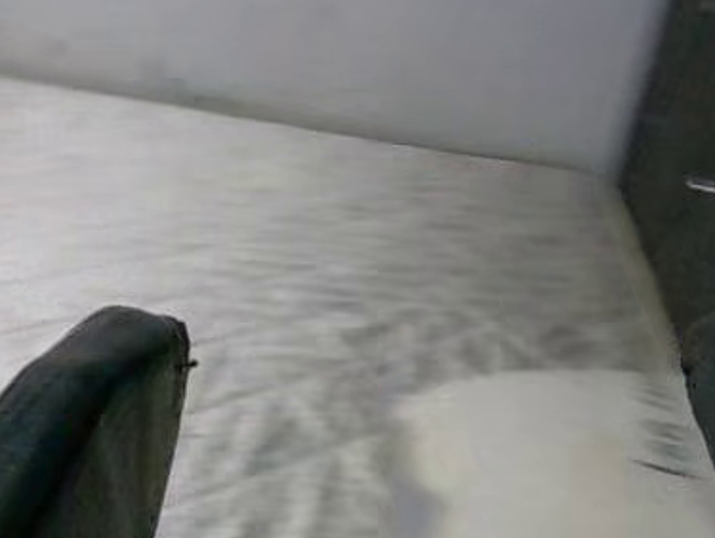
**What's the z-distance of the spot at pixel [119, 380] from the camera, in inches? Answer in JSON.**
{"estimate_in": 3.1}

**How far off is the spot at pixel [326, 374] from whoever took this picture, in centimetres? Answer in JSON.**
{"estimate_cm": 78.1}

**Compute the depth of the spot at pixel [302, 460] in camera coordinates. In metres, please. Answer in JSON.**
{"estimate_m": 0.677}

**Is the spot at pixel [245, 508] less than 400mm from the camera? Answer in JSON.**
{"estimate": false}

